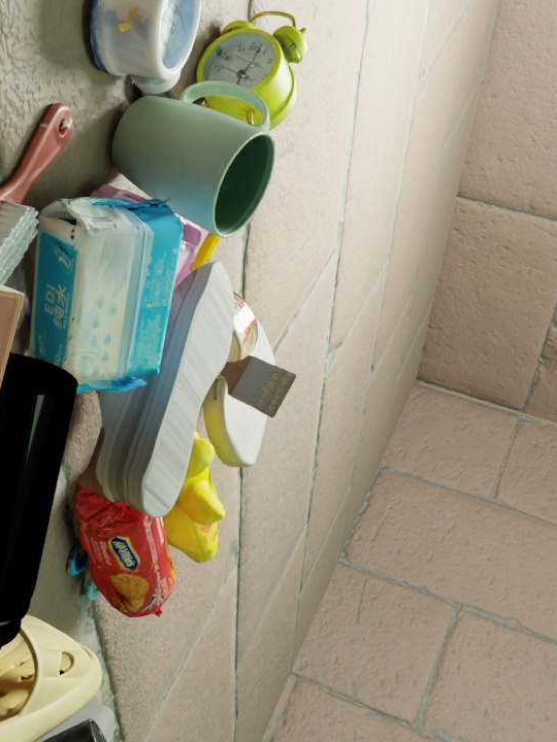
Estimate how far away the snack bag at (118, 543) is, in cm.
88.3
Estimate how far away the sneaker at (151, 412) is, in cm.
79.3
